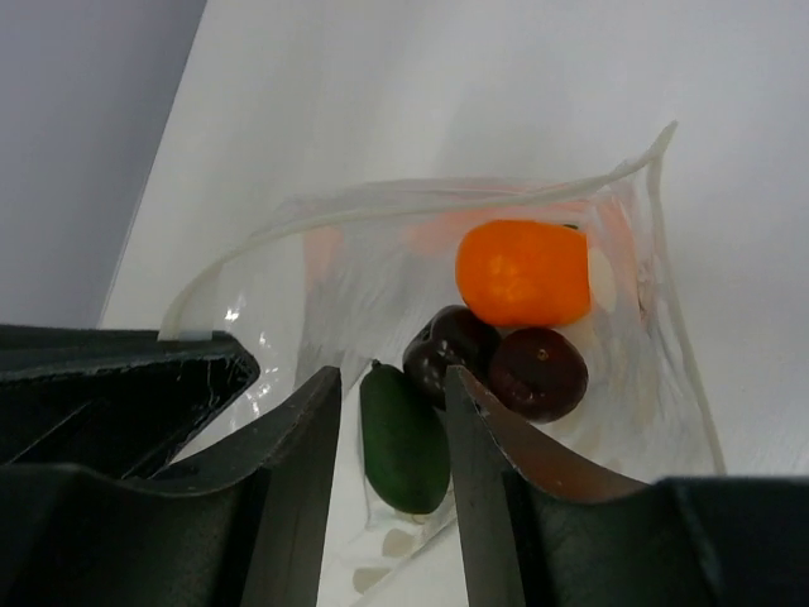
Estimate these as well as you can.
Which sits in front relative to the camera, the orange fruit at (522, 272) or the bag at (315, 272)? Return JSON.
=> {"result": "orange fruit"}
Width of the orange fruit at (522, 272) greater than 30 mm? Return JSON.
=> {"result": true}
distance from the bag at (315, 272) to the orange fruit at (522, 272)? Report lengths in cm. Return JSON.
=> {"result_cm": 19.8}
